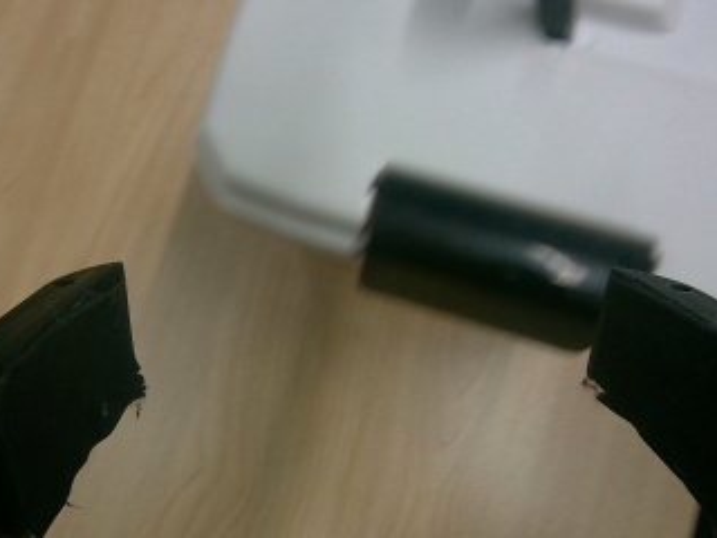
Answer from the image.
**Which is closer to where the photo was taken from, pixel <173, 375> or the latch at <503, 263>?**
The latch at <503, 263>, it seems.

